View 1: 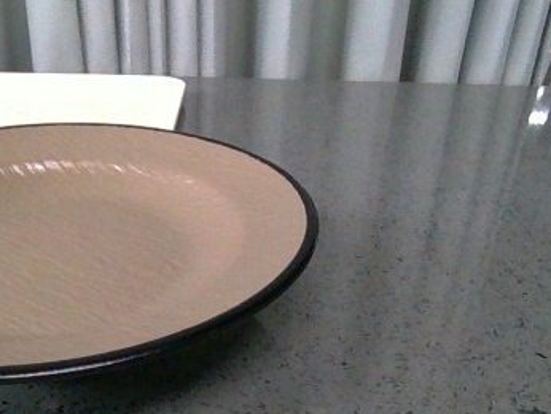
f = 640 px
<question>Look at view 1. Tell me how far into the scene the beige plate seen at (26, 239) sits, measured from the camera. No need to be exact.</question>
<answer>29 cm</answer>
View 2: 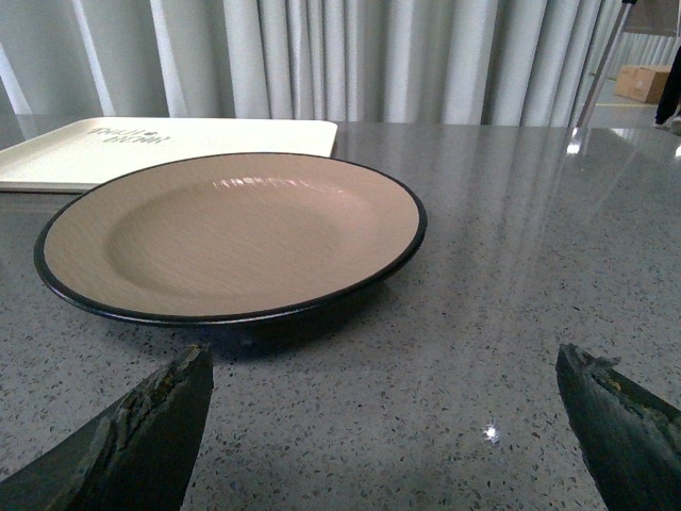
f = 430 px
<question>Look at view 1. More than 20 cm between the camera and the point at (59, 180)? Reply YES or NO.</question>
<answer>YES</answer>
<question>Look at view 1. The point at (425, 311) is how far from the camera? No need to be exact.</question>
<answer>29 cm</answer>
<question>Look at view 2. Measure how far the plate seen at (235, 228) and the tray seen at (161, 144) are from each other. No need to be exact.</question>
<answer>33 cm</answer>
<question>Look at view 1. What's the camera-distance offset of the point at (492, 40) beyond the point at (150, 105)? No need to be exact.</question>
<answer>15 cm</answer>
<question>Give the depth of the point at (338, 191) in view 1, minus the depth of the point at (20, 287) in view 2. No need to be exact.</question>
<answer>15 cm</answer>
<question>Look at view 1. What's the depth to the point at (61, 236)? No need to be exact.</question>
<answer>29 cm</answer>
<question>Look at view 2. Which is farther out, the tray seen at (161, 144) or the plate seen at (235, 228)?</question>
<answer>The tray</answer>
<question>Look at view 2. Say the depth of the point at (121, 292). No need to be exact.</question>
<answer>21 cm</answer>
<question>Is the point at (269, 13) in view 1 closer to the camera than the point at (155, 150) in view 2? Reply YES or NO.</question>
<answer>NO</answer>
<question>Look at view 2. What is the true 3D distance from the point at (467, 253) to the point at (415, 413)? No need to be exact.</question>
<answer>16 cm</answer>
